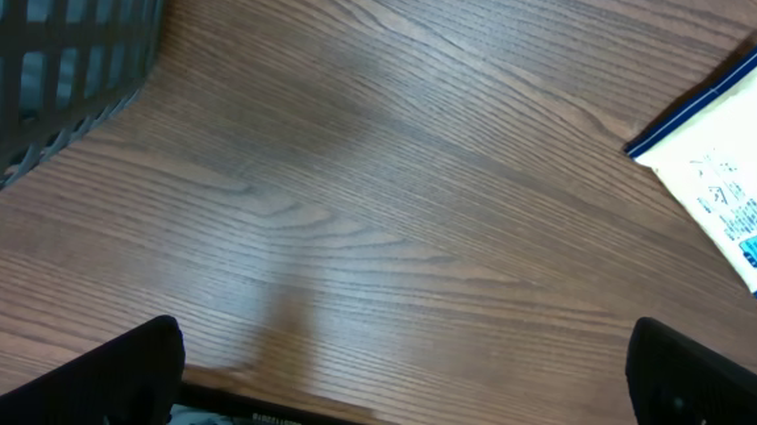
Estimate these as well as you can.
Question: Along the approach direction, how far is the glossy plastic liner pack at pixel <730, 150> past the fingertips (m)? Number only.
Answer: 0.273

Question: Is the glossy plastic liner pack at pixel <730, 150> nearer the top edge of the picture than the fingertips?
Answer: yes

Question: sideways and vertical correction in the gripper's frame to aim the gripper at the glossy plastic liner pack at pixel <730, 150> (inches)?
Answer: 11.2 right / 2.3 down

